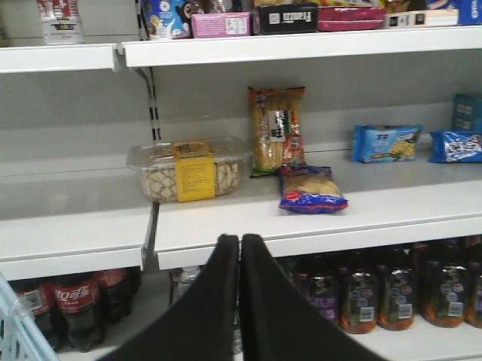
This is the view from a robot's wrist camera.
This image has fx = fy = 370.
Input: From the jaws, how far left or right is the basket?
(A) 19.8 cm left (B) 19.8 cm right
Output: (A)
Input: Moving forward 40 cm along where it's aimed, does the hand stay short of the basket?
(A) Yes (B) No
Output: (B)
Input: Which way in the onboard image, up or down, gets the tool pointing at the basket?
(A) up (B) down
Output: (B)
